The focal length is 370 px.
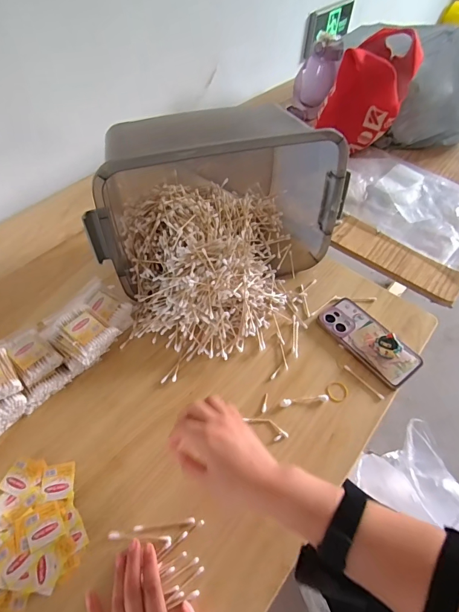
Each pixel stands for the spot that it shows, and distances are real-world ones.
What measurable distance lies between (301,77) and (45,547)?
50.52 inches

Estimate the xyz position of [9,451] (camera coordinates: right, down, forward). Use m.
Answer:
(-0.294, 0.194, 0.494)

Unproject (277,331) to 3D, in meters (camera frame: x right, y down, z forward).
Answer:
(0.079, 0.042, 0.609)

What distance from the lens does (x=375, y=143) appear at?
3.230 ft

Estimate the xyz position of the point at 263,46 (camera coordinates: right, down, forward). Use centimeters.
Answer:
(11.1, -86.0, 122.3)

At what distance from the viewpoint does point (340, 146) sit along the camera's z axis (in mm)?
526

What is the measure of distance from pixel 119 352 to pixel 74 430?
12.7cm

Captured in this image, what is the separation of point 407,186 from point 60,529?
0.935 meters

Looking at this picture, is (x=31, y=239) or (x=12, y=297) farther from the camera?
(x=31, y=239)

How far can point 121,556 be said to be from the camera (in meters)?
0.412

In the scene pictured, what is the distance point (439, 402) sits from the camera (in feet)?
3.746

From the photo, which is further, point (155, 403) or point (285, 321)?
point (285, 321)

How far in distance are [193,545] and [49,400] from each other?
28.4 cm

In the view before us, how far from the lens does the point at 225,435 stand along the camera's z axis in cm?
40.1

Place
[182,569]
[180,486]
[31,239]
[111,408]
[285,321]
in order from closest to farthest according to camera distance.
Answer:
[182,569] < [180,486] < [111,408] < [285,321] < [31,239]

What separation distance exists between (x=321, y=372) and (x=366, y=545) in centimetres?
27.1

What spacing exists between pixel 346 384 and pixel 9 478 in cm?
47.8

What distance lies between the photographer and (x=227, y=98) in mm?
1173

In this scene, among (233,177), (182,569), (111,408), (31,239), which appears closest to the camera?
(182,569)

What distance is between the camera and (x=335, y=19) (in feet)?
4.924

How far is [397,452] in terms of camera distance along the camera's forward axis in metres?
0.867

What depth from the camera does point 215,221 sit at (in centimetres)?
63.3

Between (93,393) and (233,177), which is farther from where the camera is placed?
(233,177)
